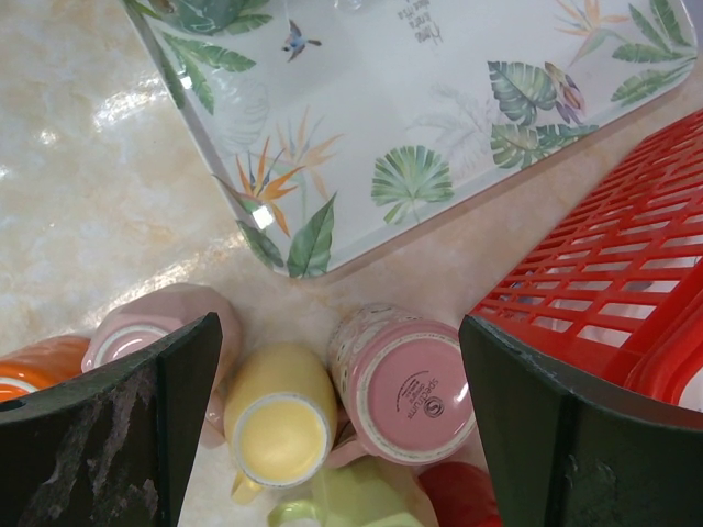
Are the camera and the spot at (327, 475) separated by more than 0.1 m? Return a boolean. True
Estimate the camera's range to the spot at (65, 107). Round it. 0.32 m
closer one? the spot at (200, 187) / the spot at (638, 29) The spot at (200, 187)
